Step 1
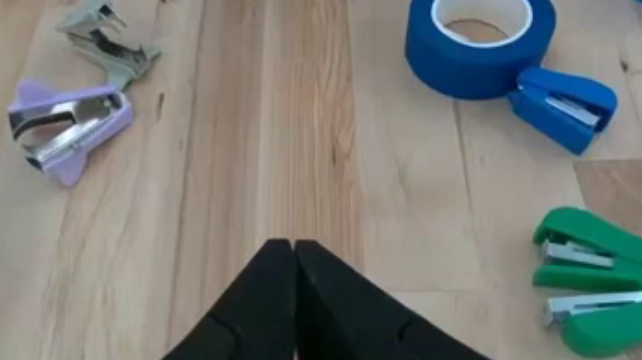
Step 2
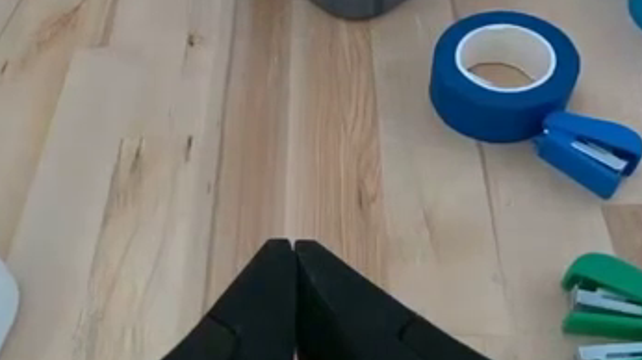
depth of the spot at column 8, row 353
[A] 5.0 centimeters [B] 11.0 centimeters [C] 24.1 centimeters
C
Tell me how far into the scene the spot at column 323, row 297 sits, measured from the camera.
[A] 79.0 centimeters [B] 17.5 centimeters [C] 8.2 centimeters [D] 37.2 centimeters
C
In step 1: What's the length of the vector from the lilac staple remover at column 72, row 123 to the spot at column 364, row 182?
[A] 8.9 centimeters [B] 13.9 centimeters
B
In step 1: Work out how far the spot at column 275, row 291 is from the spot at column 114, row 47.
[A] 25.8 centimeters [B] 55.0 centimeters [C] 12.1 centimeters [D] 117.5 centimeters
A
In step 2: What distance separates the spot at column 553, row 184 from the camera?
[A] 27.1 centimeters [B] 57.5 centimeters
A
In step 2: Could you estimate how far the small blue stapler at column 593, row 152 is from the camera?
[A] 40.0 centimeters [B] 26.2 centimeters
B
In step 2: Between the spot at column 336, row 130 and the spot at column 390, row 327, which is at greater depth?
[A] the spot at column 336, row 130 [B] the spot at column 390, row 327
A
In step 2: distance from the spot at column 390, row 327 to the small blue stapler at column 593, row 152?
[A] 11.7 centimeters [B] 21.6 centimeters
B
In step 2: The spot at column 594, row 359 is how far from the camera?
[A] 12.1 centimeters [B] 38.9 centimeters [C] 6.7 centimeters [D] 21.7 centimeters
D
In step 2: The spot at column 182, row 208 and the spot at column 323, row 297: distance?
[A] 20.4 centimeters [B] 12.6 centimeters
A
